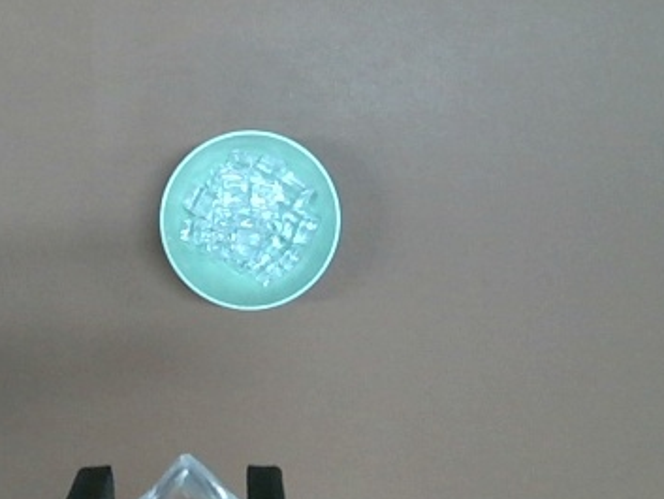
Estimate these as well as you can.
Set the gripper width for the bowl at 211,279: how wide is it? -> Roughly 13.5 centimeters.
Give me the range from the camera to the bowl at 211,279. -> Roughly 57.2 centimeters.
